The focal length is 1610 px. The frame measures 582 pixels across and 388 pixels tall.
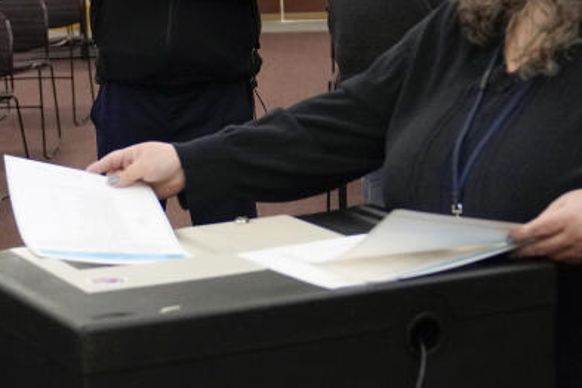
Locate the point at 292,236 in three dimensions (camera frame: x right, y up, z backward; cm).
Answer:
(0, -5, -194)

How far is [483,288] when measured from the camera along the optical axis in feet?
5.67

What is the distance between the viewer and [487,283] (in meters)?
1.73

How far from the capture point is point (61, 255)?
1.78m

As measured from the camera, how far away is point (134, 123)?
3926mm

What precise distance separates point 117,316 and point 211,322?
0.09m

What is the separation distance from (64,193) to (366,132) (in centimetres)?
47

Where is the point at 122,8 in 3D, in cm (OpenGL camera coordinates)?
(-41, 46, -392)

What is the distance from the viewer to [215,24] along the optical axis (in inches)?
154

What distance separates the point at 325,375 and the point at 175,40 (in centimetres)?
229

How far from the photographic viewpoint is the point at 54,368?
158 centimetres

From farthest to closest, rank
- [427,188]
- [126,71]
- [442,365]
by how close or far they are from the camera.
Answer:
[126,71] > [427,188] > [442,365]

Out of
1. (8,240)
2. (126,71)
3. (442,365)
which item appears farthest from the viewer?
(8,240)

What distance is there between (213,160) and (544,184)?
19.6 inches

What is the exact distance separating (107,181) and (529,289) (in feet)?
2.12

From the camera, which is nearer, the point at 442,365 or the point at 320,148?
the point at 442,365

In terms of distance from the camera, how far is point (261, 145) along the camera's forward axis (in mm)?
2259

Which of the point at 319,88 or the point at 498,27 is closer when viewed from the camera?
the point at 498,27

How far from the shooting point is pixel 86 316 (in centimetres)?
155

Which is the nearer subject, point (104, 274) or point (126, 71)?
point (104, 274)

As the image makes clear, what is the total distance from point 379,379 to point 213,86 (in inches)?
90.8

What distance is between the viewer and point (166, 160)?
2.18m

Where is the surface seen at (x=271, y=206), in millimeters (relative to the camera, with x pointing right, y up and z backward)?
(-86, -56, -7127)
